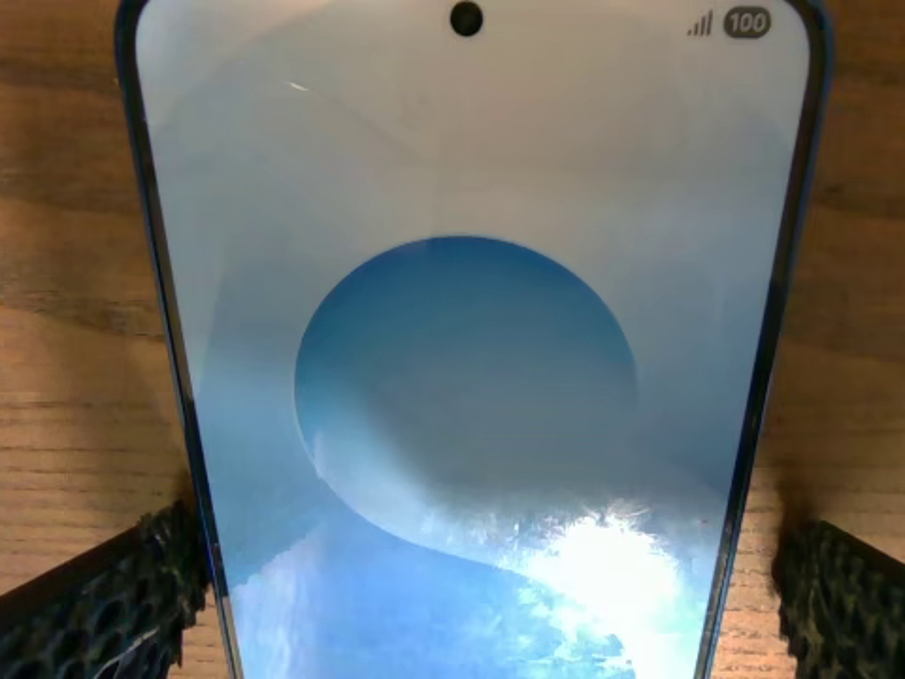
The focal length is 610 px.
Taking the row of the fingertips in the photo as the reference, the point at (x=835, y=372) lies above it.
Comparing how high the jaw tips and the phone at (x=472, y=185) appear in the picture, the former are lower.
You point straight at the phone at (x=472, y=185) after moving 0.001 m left and 0.058 m up.
